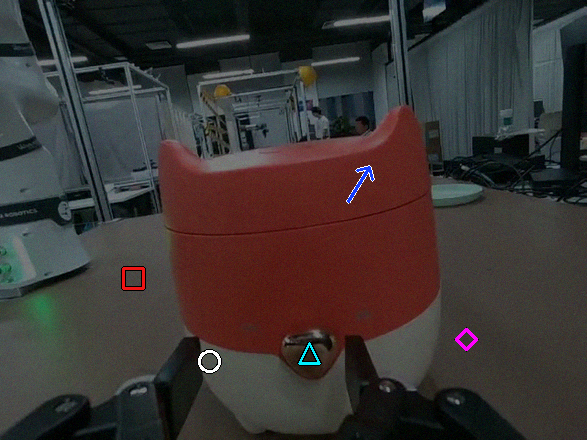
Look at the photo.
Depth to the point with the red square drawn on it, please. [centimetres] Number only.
59.0

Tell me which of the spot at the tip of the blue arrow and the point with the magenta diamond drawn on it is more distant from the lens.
point with the magenta diamond drawn on it

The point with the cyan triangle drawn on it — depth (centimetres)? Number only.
16.5

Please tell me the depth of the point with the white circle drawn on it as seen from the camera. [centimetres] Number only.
19.2

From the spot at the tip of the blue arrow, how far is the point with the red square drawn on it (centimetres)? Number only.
53.9

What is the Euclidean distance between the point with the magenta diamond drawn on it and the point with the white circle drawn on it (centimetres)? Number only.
22.0

